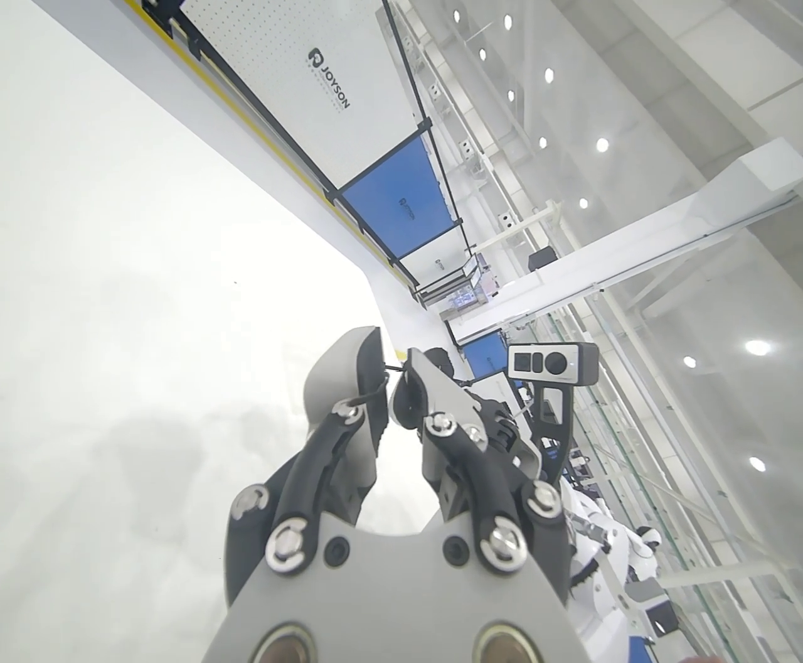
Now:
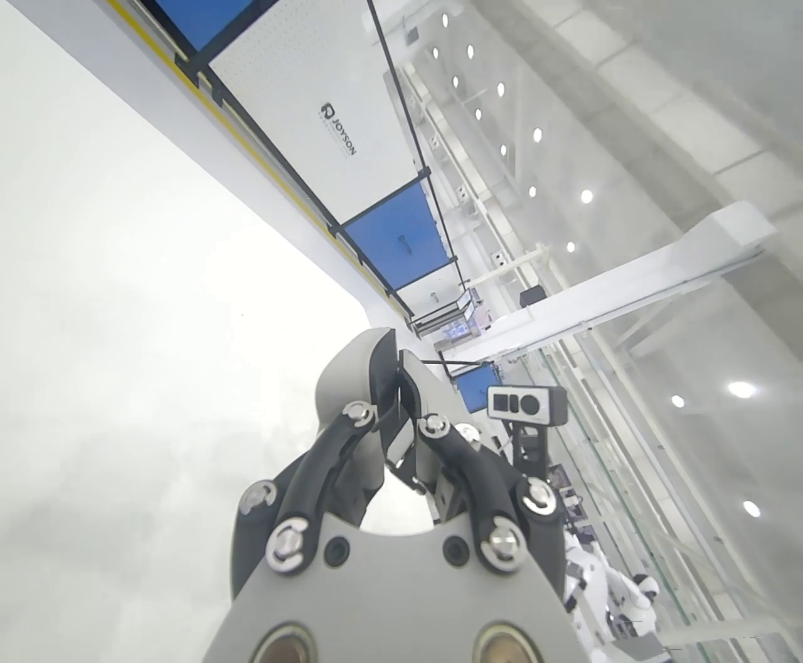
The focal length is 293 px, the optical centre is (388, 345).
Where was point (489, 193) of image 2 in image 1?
[496, 147]
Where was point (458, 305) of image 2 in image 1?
[464, 272]
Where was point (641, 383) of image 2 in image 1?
[652, 344]
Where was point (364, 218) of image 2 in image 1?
[363, 180]
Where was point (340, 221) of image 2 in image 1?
[337, 185]
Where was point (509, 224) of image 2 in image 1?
[518, 181]
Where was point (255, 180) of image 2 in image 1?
[244, 142]
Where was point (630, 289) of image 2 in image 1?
[646, 245]
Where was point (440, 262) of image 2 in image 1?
[445, 226]
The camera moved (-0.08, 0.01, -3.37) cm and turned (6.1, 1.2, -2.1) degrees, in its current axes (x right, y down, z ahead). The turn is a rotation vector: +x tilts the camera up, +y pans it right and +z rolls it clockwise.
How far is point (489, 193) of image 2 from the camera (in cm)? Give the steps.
Same point in image 1: (496, 147)
Lens distortion: small
Without the rotation = (496, 147) rotated by (-6.1, -1.2, 2.1) degrees = (489, 194)
Shift in y = 194 - 193 = 1 px, too small to triangulate
Depth ≈ 467.1 cm
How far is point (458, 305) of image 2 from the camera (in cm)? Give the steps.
Same point in image 1: (464, 272)
Lens distortion: small
Without the rotation = (464, 272) rotated by (-6.1, -1.2, 2.1) degrees = (458, 307)
Shift in y = 307 - 305 = 2 px, too small to triangulate
Depth ≈ 389.1 cm
